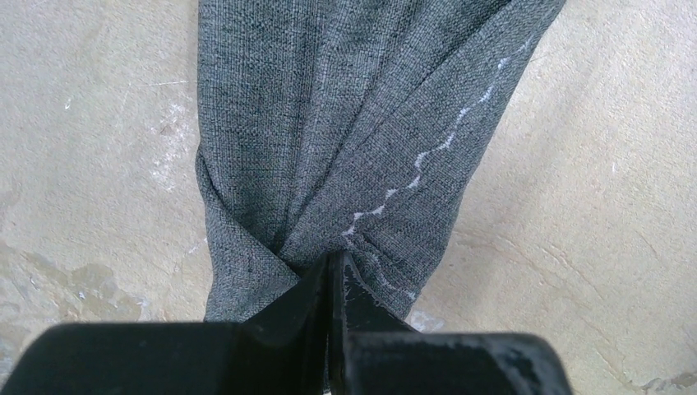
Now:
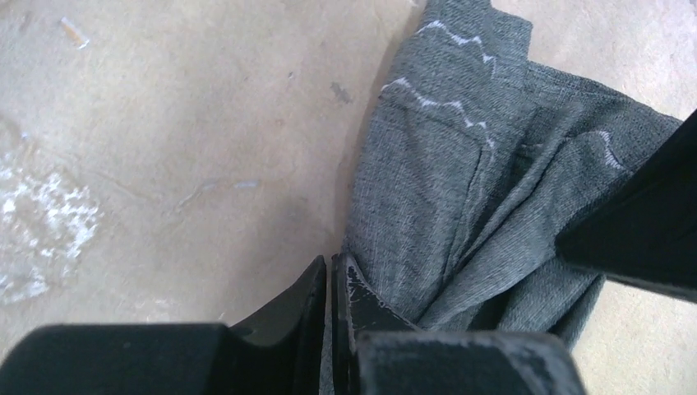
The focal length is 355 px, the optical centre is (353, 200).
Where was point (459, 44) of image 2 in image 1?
out of view
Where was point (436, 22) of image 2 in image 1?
out of view
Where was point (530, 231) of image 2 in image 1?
out of view
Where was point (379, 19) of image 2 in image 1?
out of view
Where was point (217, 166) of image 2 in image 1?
out of view
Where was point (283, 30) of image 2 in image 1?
out of view
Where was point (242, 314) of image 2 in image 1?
[92, 102]
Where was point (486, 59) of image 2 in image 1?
out of view
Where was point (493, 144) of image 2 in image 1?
out of view
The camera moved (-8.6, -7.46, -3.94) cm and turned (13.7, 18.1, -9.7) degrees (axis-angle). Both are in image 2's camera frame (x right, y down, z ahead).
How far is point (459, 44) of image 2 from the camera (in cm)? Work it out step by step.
Match in image 1: out of view, so can't triangulate
Estimated depth ≈ 14.8 cm
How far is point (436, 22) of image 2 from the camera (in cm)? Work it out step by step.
Match in image 1: out of view, so can't triangulate
Estimated depth ≈ 14.6 cm
